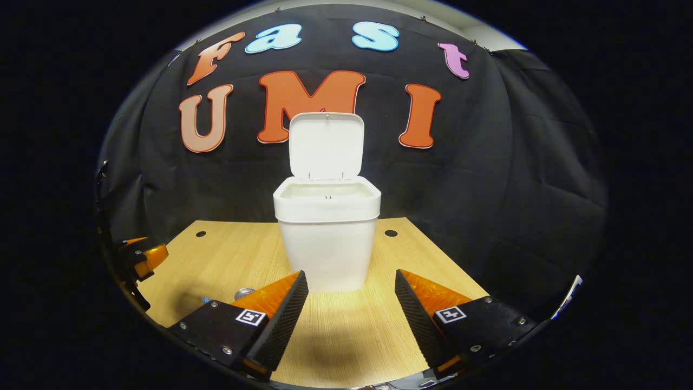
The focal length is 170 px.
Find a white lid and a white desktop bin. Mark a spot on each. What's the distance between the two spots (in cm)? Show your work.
White lid: at (326, 133), depth ≈ 39.4 cm
White desktop bin: at (331, 242), depth ≈ 29.6 cm
Difference in the image plane ≈ 27.0 cm
Depth difference = 39.4 − 29.6 = 9.8 cm
Total distance = √(difference in the image plane² + depth difference²) = √(27.0² + 9.8²) = 28.7 cm
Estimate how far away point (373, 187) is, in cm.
34.2
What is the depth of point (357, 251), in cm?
31.4
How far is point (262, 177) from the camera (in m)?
0.59
